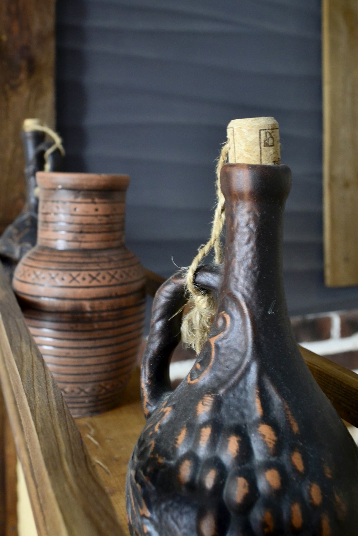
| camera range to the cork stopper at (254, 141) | 15 in. |
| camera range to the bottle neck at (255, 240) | 15 in. |
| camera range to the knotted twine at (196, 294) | 16 in. |
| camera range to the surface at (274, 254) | 15 in. |
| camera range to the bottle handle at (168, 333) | 17 in. |
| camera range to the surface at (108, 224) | 23 in. |
